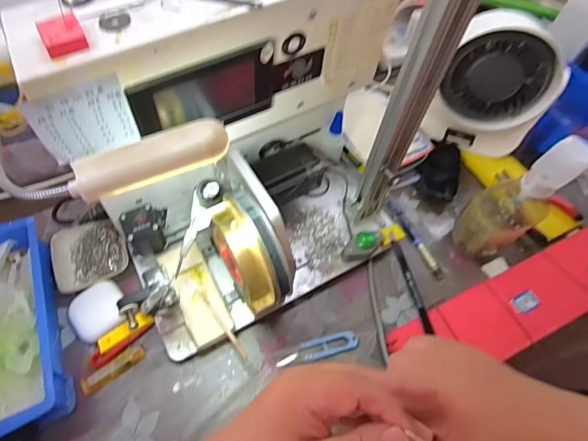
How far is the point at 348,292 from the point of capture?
0.559 metres

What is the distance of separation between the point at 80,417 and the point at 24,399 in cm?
7.0

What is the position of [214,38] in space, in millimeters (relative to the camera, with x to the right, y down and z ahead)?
(-65, -150, 302)

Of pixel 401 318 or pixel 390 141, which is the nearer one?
pixel 390 141

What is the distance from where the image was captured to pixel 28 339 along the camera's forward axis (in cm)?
47.5

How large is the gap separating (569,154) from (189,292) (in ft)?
1.466

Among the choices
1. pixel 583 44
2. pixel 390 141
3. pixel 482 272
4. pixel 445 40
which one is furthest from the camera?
pixel 583 44

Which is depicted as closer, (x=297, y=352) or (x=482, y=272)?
(x=297, y=352)

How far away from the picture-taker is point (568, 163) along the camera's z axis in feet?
1.382

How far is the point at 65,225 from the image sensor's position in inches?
22.05

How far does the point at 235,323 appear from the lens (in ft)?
1.653

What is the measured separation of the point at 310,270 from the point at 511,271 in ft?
0.862

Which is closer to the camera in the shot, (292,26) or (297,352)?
(292,26)

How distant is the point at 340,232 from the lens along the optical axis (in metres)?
0.576

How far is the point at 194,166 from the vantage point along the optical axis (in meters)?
0.209

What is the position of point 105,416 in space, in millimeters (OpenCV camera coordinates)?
(-223, 226, 465)

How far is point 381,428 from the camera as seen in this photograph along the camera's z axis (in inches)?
10.03

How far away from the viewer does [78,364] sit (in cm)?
48.9

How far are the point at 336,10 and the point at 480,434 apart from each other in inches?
13.38

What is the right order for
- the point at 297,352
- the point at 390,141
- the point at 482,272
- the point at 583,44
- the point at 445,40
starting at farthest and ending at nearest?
1. the point at 583,44
2. the point at 482,272
3. the point at 297,352
4. the point at 390,141
5. the point at 445,40

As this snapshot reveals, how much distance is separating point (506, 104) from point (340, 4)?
1.248 ft

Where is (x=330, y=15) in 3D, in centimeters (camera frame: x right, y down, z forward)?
(3.3, -19.0, 35.0)

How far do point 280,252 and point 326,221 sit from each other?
0.726 ft
